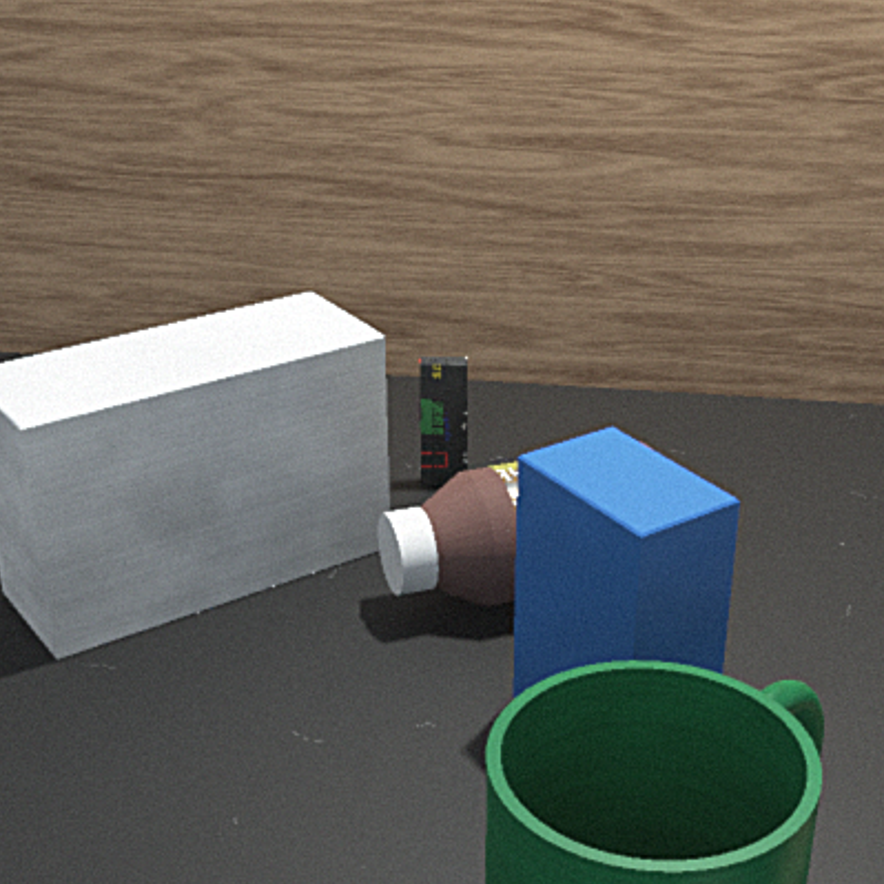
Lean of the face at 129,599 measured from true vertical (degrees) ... 0 degrees
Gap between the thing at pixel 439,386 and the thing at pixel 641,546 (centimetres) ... 13.9 centimetres
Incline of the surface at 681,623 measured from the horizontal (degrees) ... 90 degrees
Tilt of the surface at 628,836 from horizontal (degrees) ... 90 degrees
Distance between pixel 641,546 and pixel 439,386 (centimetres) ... 21.4 centimetres
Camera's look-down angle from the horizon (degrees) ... 26 degrees
